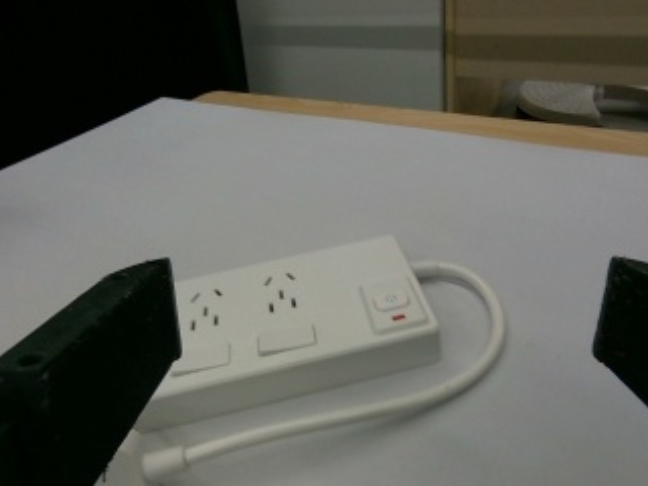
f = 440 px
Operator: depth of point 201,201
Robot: 0.410 metres.
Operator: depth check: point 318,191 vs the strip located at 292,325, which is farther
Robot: Point 318,191.
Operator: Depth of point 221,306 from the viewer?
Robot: 0.253 metres.
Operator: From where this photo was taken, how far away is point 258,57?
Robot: 1.740 metres.
